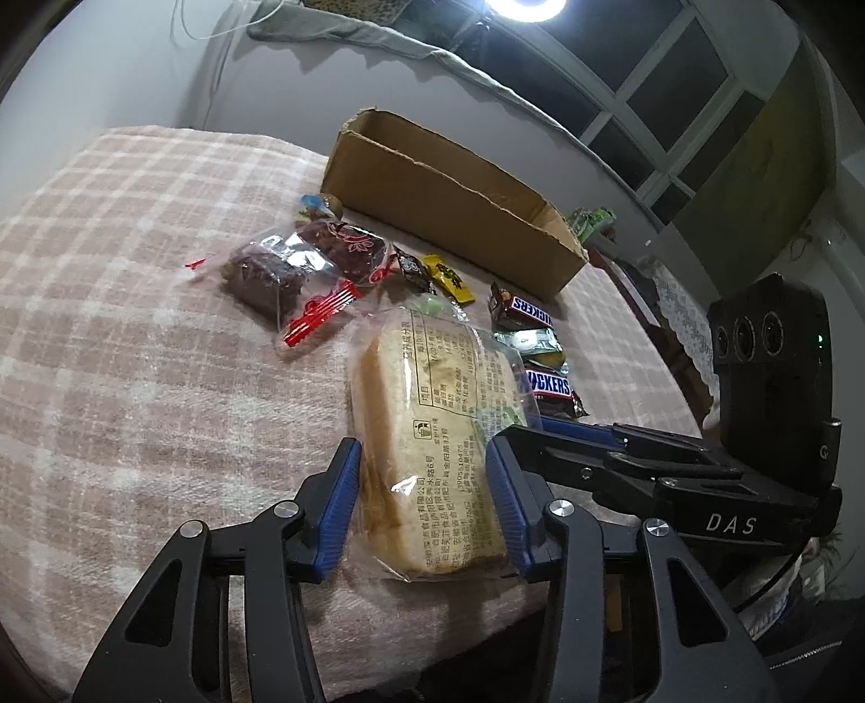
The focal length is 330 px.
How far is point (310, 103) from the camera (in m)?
0.536
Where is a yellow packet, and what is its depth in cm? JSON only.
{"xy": [439, 272], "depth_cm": 24.7}
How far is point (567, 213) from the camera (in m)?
0.940
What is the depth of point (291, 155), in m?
0.275
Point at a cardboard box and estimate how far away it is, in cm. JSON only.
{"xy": [392, 169], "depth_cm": 22.6}
